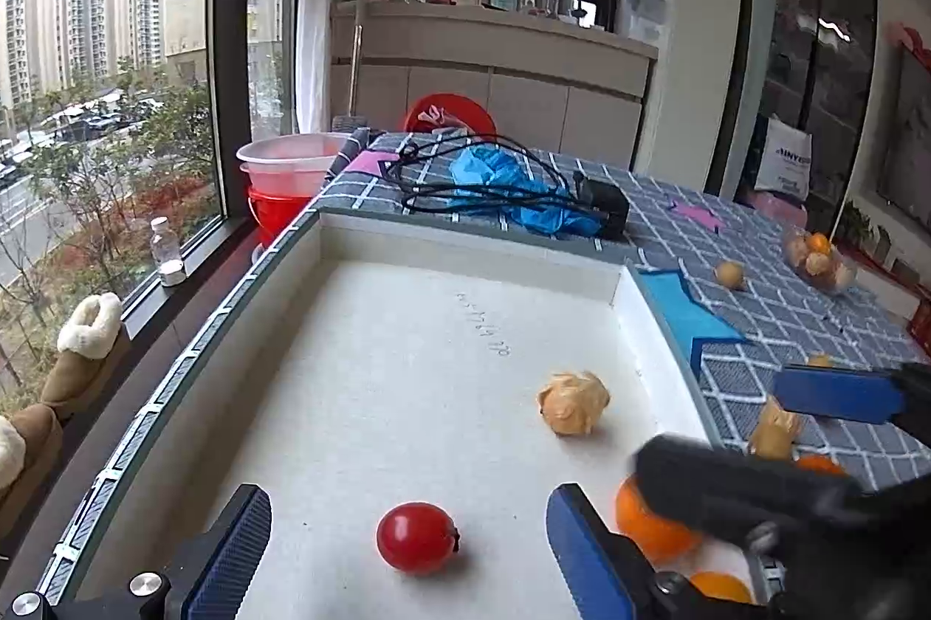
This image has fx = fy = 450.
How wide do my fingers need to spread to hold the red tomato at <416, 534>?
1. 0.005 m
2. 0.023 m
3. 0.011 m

2.

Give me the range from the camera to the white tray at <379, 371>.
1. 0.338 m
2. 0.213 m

2.

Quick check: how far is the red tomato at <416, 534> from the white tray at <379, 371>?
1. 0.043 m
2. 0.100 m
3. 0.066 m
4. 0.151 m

2.

